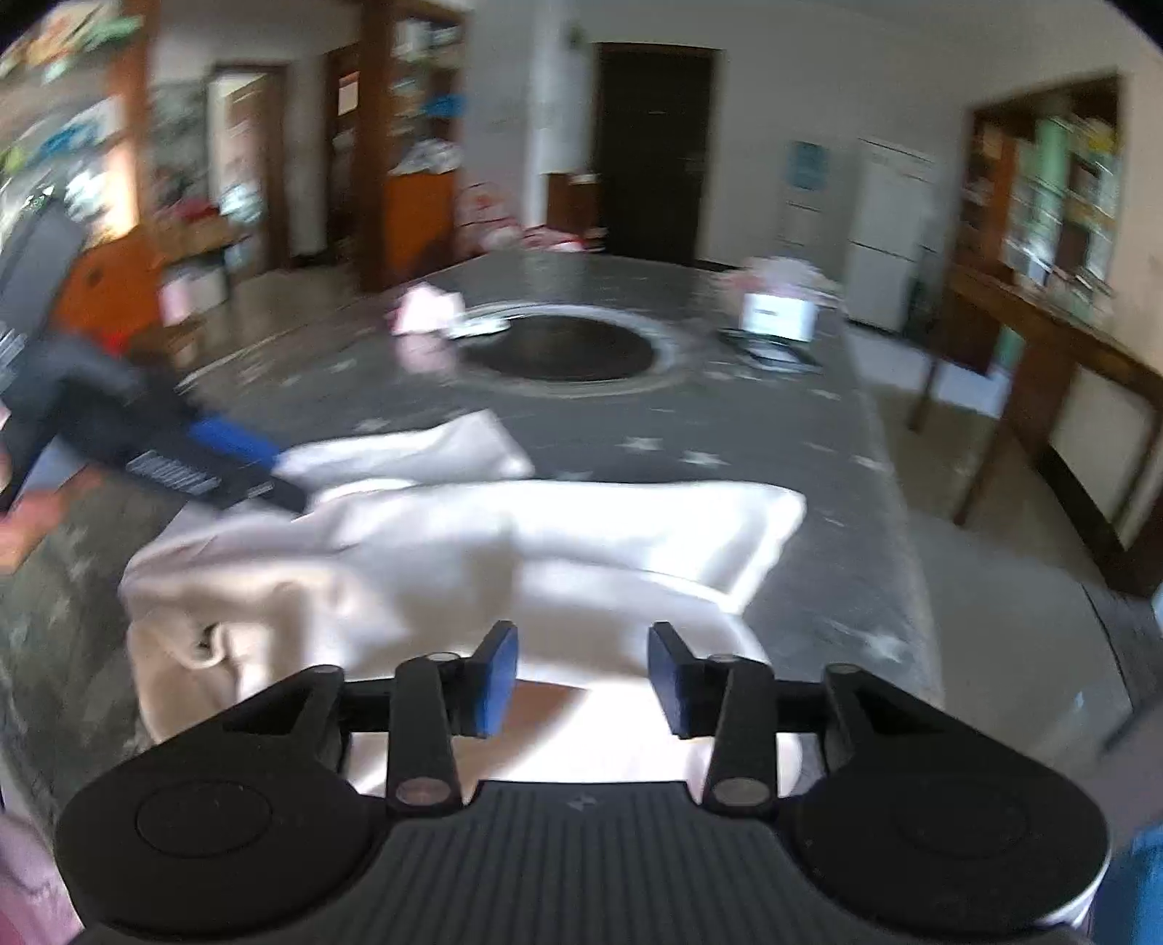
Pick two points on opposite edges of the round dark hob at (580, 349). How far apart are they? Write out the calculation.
Physical span ≈ 20.5 cm
Endpoints: (463, 345), (655, 352)
Apparent span = √((655 − 463)² + (352 − 345)²) = 192 px
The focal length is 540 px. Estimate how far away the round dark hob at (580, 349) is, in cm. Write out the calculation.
Distance from the camera = focal length × physical span / apparent span = 540 × 20.5 / 192 = 57.7 cm
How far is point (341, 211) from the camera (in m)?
3.430
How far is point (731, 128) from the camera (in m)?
3.372
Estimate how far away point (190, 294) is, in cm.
289.6
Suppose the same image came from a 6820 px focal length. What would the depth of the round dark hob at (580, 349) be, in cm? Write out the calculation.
Distance from the camera = focal length × physical span / apparent span = 6820 × 20.5 / 192 = 728.2 cm
